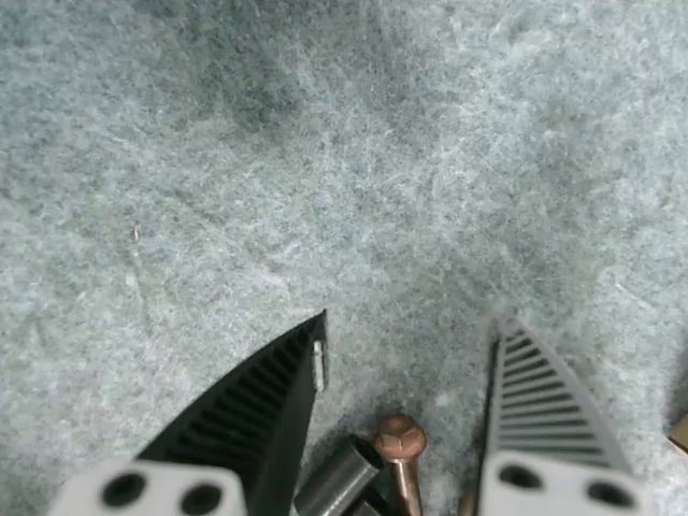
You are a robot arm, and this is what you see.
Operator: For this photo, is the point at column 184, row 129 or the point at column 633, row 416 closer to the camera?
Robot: The point at column 184, row 129.
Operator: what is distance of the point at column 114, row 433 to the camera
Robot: 17.2 cm.
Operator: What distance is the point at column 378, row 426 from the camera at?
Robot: 19.0 cm.
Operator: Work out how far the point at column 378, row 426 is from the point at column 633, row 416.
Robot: 11.5 cm.
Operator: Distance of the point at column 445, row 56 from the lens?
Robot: 16.7 cm.
